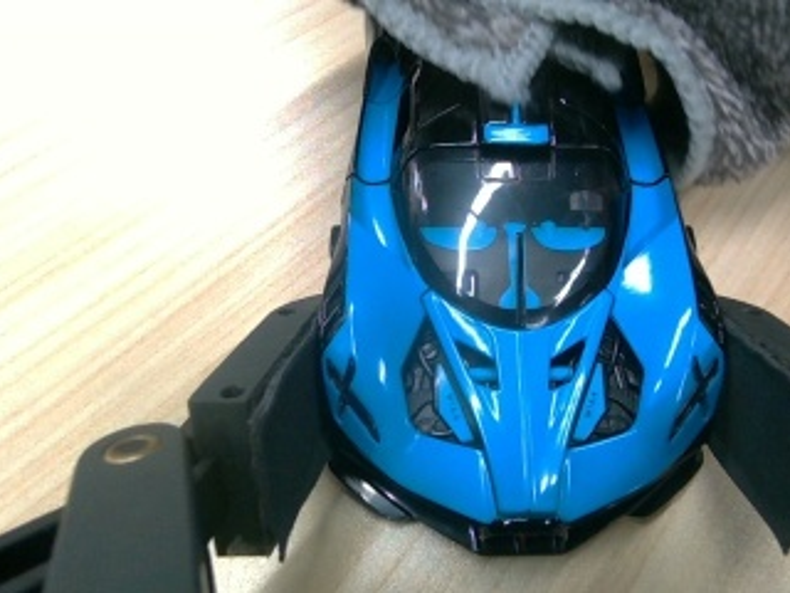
The glossy blue-and-black toy car at (522, 324) — how wide is it in reality?
Something like 6.1 cm.
Estimate the distance from the camera to the grey cloth at (764, 60).
It's 10.0 cm away.
Tell me how far into the scene the glossy blue-and-black toy car at (522, 324) sits, measured from the camera.
Maybe 8.0 cm.
